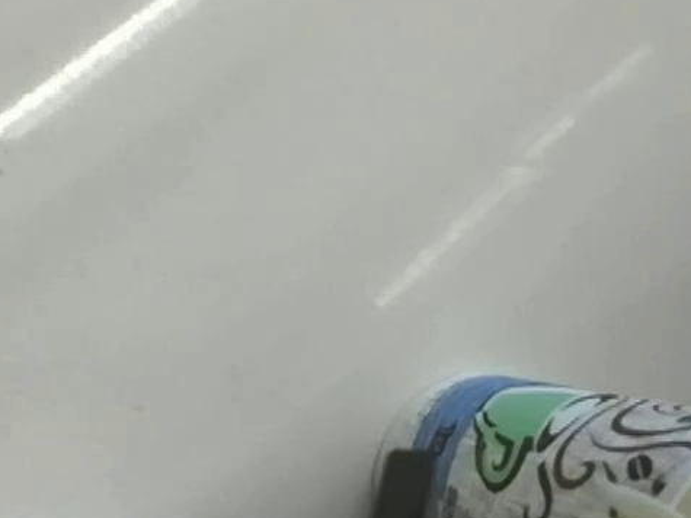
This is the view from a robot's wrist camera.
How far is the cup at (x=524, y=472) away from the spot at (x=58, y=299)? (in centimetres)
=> 10.8
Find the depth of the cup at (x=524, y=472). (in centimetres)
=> 22.1
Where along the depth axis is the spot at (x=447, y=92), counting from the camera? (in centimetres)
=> 28.6
